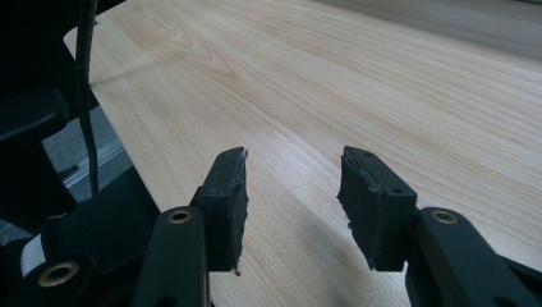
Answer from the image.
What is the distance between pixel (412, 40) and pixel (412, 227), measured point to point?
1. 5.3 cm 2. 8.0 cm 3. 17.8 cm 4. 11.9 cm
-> 3
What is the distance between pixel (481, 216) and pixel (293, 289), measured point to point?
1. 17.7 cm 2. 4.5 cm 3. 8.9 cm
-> 3
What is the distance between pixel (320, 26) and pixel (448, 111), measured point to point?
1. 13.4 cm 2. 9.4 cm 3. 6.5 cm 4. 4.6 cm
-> 1
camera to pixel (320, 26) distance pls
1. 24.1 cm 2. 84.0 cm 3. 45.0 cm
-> 1
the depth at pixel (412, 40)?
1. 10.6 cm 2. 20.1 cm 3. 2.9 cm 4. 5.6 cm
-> 2
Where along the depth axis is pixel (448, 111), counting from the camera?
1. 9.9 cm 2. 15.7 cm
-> 2
